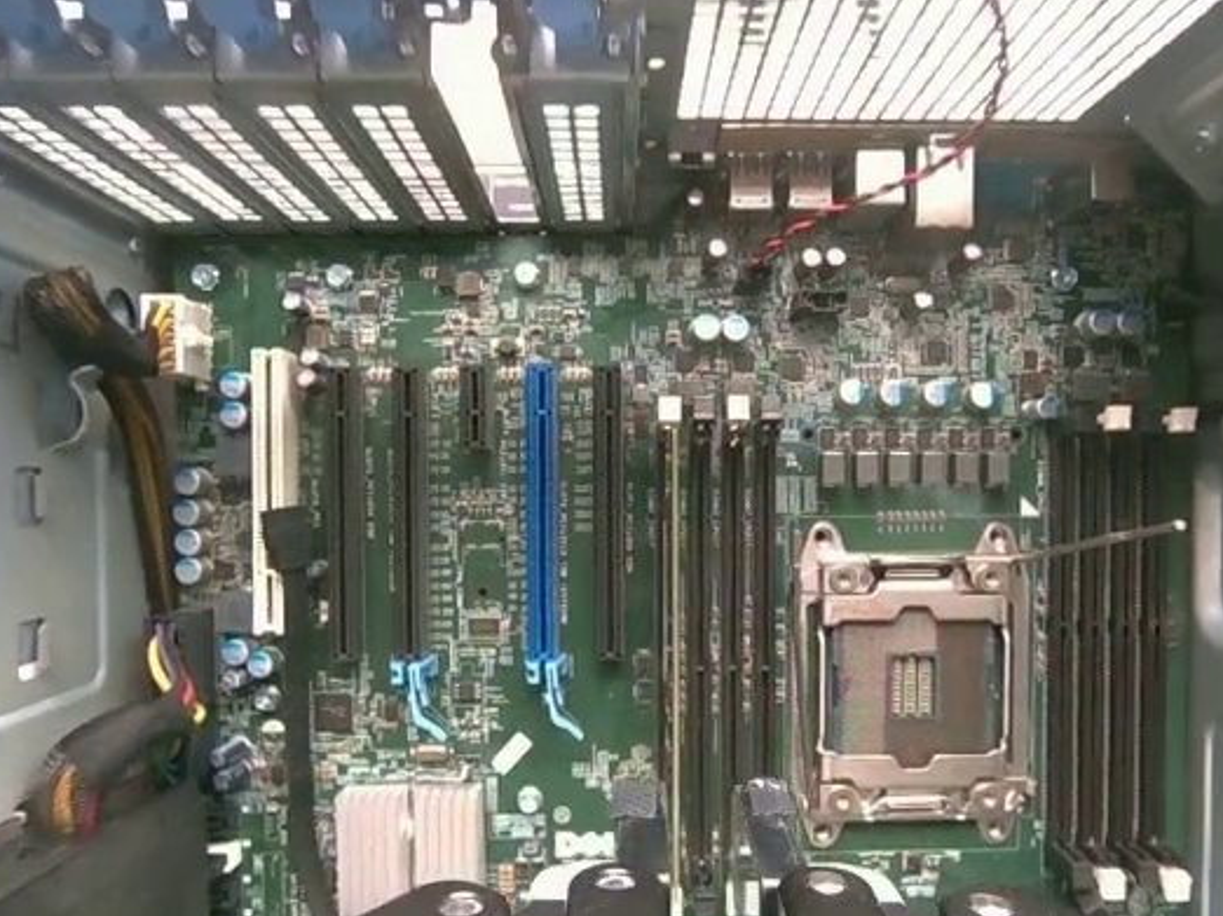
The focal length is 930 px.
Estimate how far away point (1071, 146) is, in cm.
26.7
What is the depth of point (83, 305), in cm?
22.0
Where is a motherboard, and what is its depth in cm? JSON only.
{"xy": [680, 518], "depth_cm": 28.8}
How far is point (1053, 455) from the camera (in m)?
0.291
